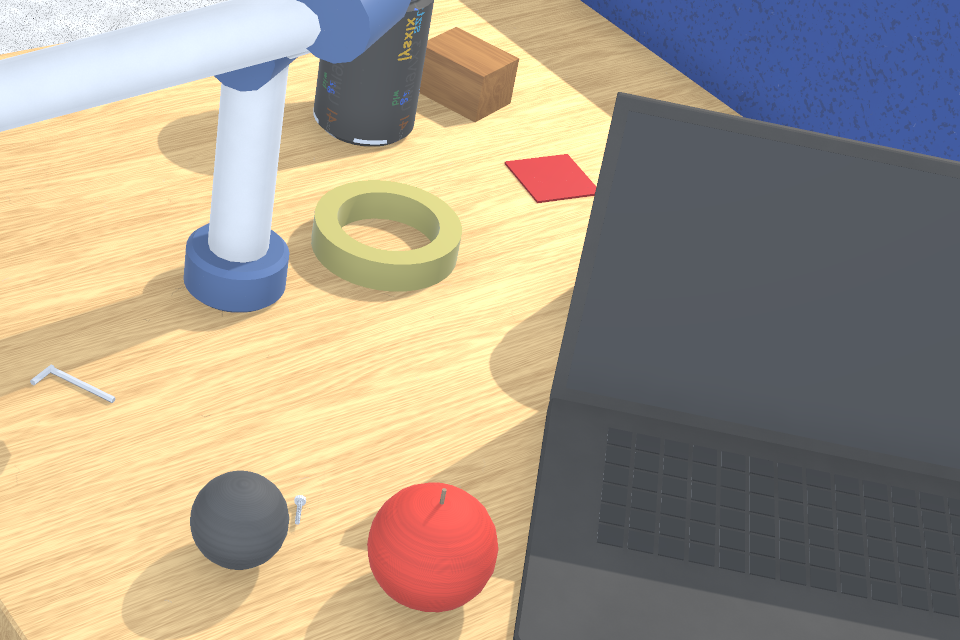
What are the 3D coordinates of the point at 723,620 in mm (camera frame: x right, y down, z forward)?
(143, 177, 1038)

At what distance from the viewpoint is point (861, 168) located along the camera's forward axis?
1.109 meters

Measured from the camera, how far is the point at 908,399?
1161 millimetres

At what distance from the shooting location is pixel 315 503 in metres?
1.079

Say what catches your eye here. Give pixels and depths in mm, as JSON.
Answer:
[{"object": "ball", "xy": [239, 520], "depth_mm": 988}, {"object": "tile", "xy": [552, 178], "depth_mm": 1423}]

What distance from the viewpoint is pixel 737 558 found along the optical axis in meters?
1.082

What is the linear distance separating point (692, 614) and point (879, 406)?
0.221 meters

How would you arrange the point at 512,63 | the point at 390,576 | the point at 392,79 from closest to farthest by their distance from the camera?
the point at 390,576
the point at 392,79
the point at 512,63

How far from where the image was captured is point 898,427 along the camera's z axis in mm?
1168

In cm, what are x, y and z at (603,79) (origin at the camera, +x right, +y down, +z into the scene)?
(11.0, -21.5, 157.5)

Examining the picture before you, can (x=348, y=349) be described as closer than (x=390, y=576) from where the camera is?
No

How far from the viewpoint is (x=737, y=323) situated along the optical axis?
1.151m

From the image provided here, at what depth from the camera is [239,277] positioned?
119.7cm

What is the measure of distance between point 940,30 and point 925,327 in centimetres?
32.8

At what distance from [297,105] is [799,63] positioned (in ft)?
1.392

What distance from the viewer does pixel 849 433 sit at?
3.846ft

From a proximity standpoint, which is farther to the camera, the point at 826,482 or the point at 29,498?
the point at 826,482

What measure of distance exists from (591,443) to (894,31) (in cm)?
47.6
